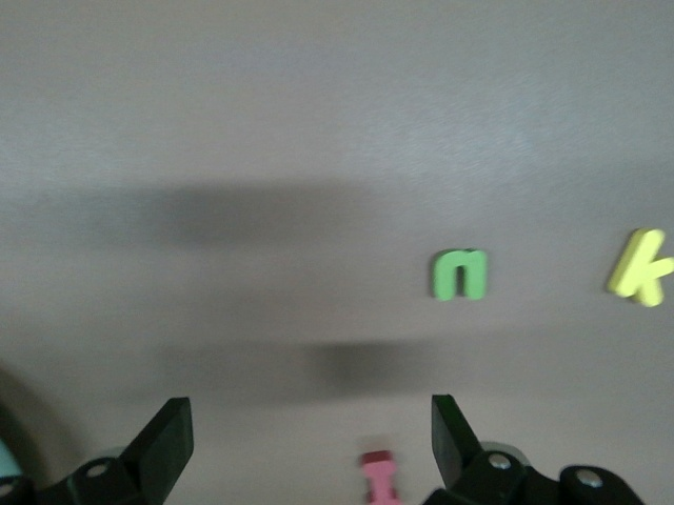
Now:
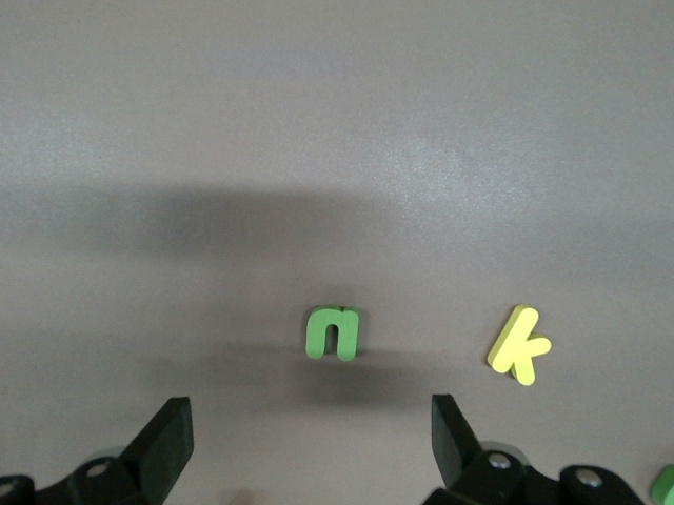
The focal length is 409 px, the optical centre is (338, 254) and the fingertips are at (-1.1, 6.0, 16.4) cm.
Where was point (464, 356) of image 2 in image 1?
[587, 284]
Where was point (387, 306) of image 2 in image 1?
[510, 243]
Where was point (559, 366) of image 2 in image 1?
out of view
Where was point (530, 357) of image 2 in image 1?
[655, 278]
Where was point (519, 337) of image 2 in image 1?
[643, 260]
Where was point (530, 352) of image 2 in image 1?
[654, 274]
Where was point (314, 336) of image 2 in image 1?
[442, 278]
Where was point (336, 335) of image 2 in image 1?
[462, 276]
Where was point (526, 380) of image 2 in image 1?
[653, 301]
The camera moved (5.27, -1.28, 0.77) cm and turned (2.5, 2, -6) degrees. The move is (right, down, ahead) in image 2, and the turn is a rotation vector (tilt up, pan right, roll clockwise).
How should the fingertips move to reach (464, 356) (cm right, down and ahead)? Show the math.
Same point in image 1: (587, 284)
Lens distortion: small
Corrected for the turn = (587, 284) rotated by (-2.5, -2, 6) degrees = (564, 326)
Disparity in x = 564 − 464 = 100 px
Pixels from centre = 564 − 338 = 226 px
Depth = (focal length × move right − pixels from centre × move ahead) / disparity = (409 × 5.27 − 226 × 0.77) / 100 = (2155.43 − 174.02) / 100 = 1981.41 / 100 = 19.8 cm
Right of the camera = (x − centre x) × depth / focal length = (464 − 338) × 19.8 / 409 = 6.1 cm
Down from the camera = (y − centre y) × depth / focal length = (356 − 254) × 19.8 / 409 = 4.9 cm
Offset = (right, down, depth) − fingertips = (6.1, 4.9, 19.8) − (-1.1, 6.0, 16.4) = (7.2, -1.1, 3.4) cm
Between the fingers? no
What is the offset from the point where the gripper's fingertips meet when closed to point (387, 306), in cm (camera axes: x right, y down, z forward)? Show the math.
Same point in image 1: (510, 243)
Lens distortion: small
Corrected for the turn = (510, 243) rotated by (-2.5, -2, 6) degrees = (493, 278)
Disparity in x = 493 − 387 = 106 px
Pixels from centre = 493 − 338 = 155 px
Depth = (focal length × move right − pixels from centre × move ahead) / disparity = (409 × 5.27 − 155 × 0.77) / 106 = (2155.43 − 119.35) / 106 = 2036.08 / 106 = 19.2 cm
Right of the camera = (x − centre x) × depth / focal length = (387 − 338) × 19.2 / 409 = 2.3 cm
Down from the camera = (y − centre y) × depth / focal length = (306 − 254) × 19.2 / 409 = 2.4 cm
Offset = (right, down, depth) − fingertips = (2.3, 2.4, 19.2) − (-1.1, 6.0, 16.4) = (3.4, -3.6, 2.8) cm
Between the fingers? no
